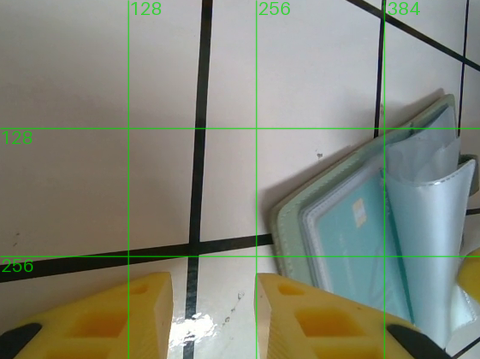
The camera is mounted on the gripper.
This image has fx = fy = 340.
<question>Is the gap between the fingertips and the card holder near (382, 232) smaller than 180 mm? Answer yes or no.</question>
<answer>yes</answer>
